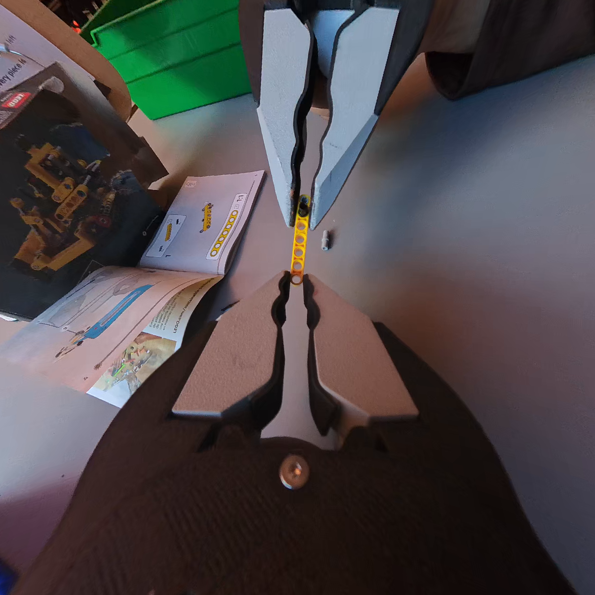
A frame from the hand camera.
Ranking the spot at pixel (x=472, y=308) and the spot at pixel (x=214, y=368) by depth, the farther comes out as the spot at pixel (x=472, y=308).
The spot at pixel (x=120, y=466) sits 54 mm from the camera.
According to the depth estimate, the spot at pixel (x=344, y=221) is 201 mm from the camera.
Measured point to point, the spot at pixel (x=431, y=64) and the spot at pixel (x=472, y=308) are 230 mm apart.
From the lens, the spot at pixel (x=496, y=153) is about 186 mm away.
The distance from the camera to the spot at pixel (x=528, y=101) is 196 mm.
